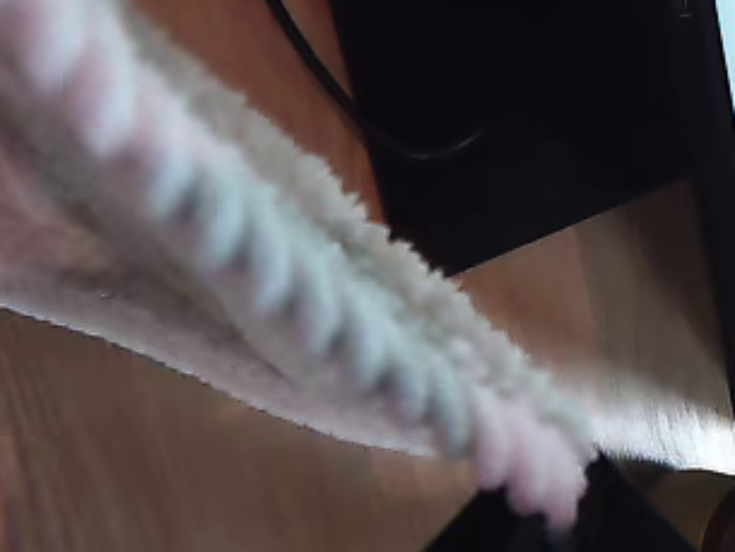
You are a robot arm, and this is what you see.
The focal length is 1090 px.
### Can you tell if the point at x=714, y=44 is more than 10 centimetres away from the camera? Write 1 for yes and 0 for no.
1

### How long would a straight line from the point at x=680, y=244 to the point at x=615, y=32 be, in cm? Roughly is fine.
10 centimetres

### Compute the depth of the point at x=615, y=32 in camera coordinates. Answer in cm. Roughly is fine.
Approximately 42 centimetres.

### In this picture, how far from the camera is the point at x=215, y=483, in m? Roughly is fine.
I'd say 0.35 metres.

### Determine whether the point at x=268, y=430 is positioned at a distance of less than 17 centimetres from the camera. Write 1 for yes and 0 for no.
0

